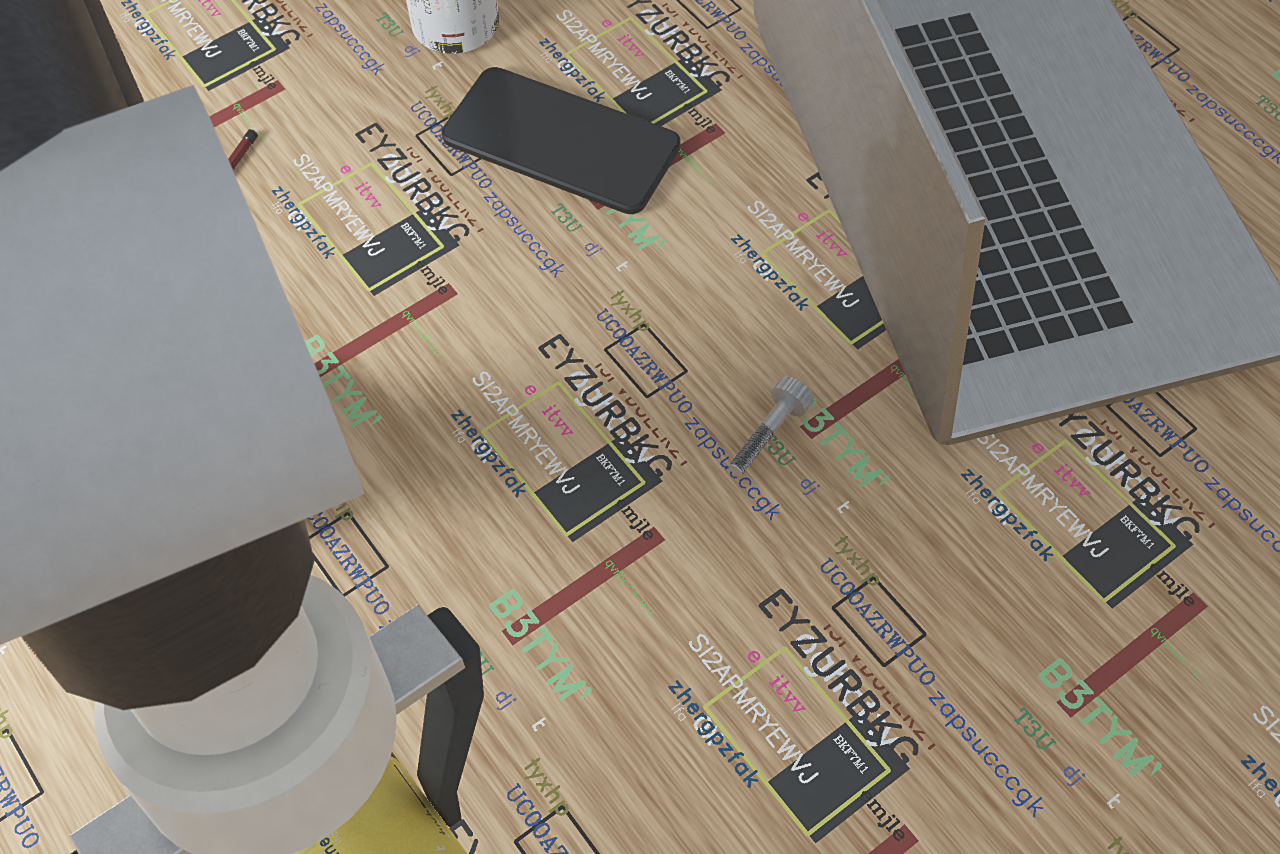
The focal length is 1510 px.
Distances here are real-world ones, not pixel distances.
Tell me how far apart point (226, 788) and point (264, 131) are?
2.368 ft

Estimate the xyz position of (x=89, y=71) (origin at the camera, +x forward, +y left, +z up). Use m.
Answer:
(0.291, 0.106, 0.069)

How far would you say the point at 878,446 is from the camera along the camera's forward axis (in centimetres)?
87.9

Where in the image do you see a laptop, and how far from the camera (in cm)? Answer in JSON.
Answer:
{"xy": [1055, 187], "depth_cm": 95.5}

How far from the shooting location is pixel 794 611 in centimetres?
82.9

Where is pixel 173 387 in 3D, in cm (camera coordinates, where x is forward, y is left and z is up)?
(25.5, 7.9, 0.7)

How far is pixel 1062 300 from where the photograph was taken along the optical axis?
0.912 m

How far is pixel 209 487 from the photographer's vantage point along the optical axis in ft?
0.876

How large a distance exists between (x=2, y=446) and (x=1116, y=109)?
2.865ft

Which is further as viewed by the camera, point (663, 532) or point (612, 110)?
point (612, 110)

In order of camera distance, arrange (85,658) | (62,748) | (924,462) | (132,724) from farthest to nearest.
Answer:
(924,462)
(62,748)
(132,724)
(85,658)

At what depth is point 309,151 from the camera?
0.996 meters

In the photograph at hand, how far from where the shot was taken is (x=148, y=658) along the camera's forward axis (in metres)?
0.309

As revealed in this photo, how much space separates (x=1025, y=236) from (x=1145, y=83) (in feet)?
0.512

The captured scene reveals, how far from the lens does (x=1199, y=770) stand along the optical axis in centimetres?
78.2

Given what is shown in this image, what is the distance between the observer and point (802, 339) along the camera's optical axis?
3.008 feet

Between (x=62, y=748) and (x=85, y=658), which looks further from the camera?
(x=62, y=748)

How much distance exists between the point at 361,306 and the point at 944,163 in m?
0.395
